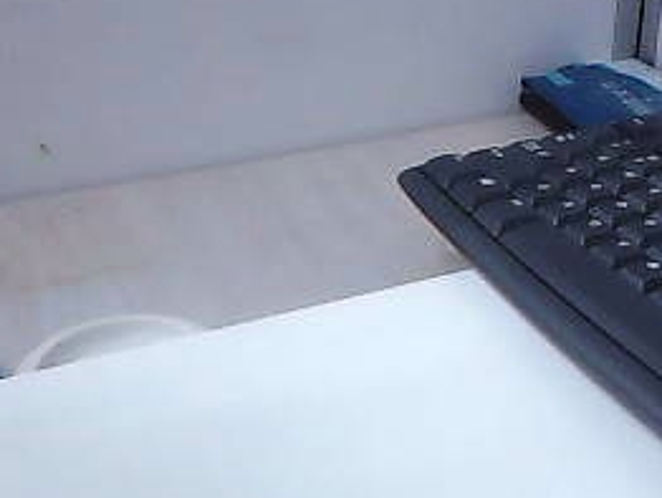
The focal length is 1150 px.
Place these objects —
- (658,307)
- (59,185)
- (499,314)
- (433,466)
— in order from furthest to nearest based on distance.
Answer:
(59,185)
(499,314)
(658,307)
(433,466)

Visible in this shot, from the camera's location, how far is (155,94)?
0.64 meters

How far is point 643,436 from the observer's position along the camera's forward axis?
36.2 cm

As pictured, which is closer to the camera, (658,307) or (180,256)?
(658,307)

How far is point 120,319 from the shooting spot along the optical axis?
20.92 inches

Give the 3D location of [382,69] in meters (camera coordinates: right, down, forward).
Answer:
(0.031, -0.104, 0.687)

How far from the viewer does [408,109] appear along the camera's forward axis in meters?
0.71

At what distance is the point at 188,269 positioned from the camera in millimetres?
574

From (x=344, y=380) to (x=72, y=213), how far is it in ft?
0.90

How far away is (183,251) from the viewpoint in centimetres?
59.0

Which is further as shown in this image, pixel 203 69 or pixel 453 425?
pixel 203 69

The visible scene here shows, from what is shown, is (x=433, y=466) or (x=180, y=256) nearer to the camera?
(x=433, y=466)

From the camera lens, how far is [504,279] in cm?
42.9

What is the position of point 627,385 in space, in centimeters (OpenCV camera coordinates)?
(9.6, 4.4, 36.3)

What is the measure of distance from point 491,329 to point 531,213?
0.06m

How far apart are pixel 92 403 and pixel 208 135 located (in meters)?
0.29

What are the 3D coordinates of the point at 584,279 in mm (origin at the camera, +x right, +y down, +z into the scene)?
(91, 11, 408)

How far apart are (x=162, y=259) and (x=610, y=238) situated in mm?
240

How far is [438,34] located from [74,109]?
21.3 centimetres

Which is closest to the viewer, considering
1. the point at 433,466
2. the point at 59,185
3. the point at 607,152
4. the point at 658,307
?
the point at 433,466

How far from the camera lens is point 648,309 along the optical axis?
388 mm

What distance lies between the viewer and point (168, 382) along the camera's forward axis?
40.2cm

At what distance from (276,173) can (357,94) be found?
0.07m
